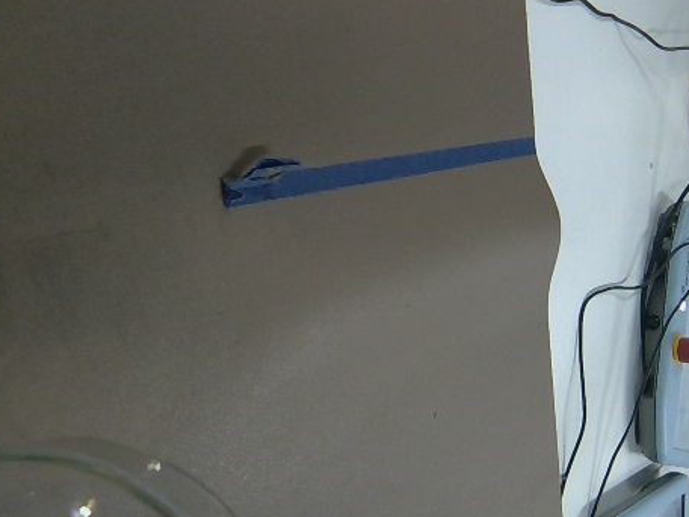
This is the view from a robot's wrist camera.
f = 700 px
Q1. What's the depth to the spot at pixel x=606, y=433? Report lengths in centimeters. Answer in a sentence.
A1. The camera sees the spot at pixel x=606, y=433 at a depth of 72.4 cm.

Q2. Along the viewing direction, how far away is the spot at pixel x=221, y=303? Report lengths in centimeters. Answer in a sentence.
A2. In camera coordinates, the spot at pixel x=221, y=303 has a depth of 24.7 cm.

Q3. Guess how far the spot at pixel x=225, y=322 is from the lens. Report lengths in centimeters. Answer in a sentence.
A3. The spot at pixel x=225, y=322 appears at a camera distance of 24.8 cm.

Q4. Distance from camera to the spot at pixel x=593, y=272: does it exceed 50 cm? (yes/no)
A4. Yes.

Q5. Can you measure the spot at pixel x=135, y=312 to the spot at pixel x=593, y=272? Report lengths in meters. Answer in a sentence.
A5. Taking depth into account, the spot at pixel x=135, y=312 and the spot at pixel x=593, y=272 are 0.568 m apart.

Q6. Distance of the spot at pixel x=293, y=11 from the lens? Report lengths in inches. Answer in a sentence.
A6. The distance between the lens and the spot at pixel x=293, y=11 is 10.6 in.

